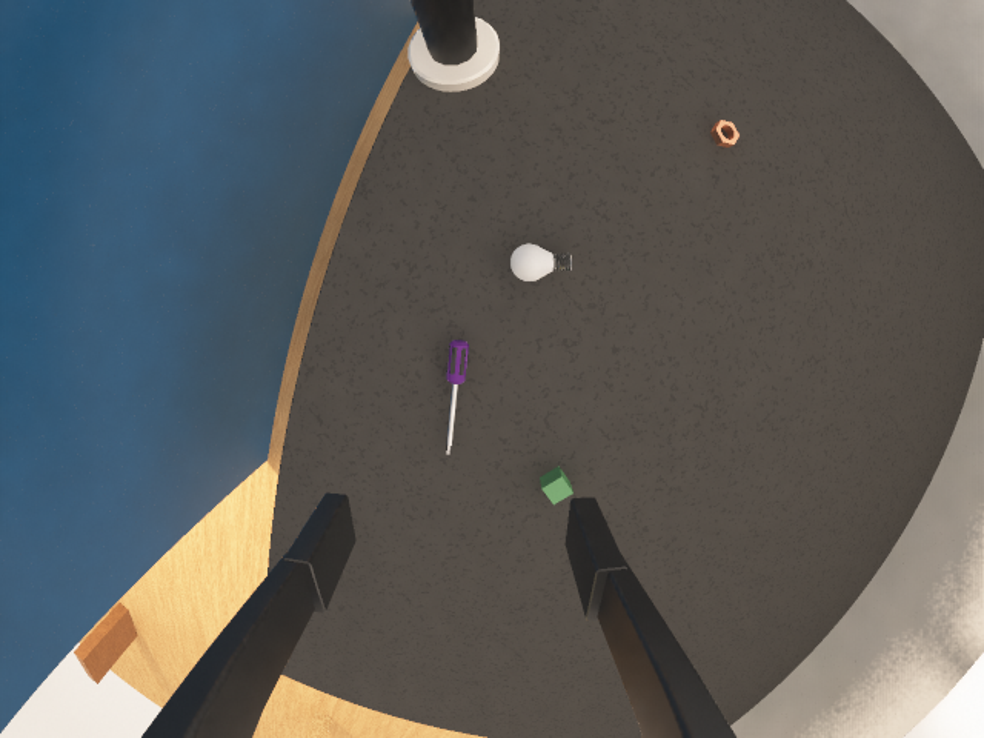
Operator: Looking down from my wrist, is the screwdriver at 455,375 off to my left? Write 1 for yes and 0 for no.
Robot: 1
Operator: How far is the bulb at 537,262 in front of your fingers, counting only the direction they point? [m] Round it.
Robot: Counting only the direction the gripper points, the bulb at 537,262 is ahead of the jaw tips by 0.22 m.
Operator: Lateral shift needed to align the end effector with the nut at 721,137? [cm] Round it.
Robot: With respect to the gripper tips, the lateral displacement of the nut at 721,137 is 25 cm to the right.
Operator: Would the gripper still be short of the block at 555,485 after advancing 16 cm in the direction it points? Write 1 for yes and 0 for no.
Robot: 1
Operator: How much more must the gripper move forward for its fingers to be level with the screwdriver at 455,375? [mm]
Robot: The gripper's remaining advance to be level with the screwdriver at 455,375 is 233 mm.
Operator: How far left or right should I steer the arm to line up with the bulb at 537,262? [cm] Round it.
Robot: The left/right displacement of the bulb at 537,262 relative to the tool tip is 6 cm to the right.
